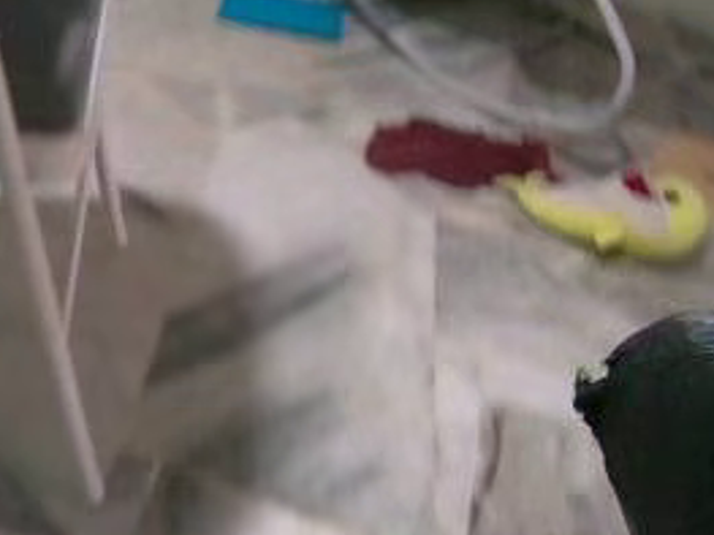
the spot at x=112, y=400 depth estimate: 1116 mm
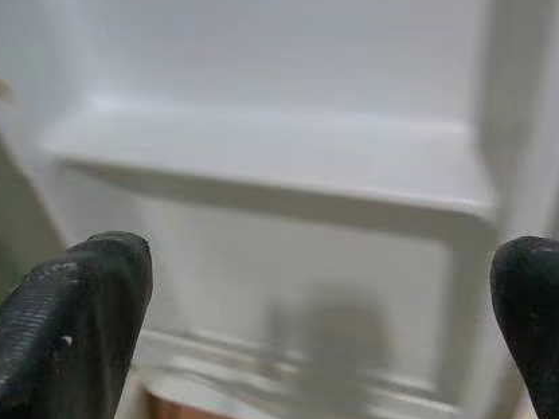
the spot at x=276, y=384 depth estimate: 531 mm
